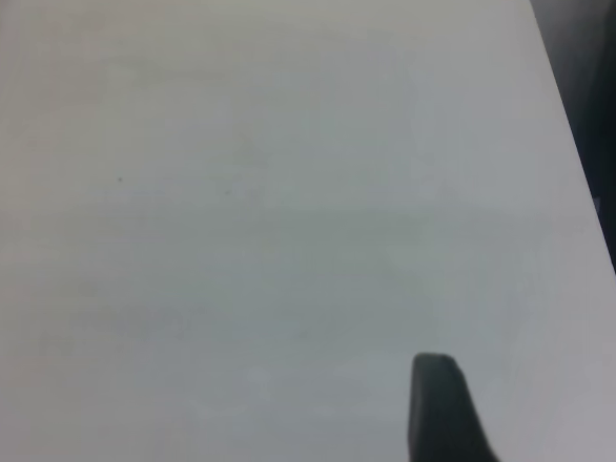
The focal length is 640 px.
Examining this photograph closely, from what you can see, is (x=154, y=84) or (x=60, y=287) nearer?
(x=60, y=287)

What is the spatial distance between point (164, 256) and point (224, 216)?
5.8cm

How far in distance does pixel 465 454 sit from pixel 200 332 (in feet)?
1.255

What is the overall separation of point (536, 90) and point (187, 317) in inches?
14.87

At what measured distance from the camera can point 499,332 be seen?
1.538 feet

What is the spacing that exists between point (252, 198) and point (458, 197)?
0.169 meters

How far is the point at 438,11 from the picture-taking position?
0.649m

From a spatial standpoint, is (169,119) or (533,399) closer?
(533,399)

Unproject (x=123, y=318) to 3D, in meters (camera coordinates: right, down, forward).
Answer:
(-0.133, 0.064, 0.460)

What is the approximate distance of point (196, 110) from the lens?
22.34 inches

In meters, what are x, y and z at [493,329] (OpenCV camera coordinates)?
(0.135, 0.072, 0.470)

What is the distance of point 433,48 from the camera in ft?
2.037

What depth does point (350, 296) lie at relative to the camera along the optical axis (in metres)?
0.479

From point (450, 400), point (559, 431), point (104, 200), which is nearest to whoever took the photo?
point (450, 400)

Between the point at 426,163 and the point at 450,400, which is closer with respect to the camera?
the point at 450,400

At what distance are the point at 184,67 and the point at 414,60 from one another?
8.48 inches

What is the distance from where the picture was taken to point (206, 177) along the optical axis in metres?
0.529

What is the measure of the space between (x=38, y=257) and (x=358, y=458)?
277mm

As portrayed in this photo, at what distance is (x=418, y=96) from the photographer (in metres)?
0.588

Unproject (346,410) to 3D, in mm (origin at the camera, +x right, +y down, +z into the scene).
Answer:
(26, 122, 433)

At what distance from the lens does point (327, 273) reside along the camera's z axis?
19.21 inches

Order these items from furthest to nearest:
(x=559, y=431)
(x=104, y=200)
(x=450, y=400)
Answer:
1. (x=104, y=200)
2. (x=559, y=431)
3. (x=450, y=400)

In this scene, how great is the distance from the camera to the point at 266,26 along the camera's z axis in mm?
627
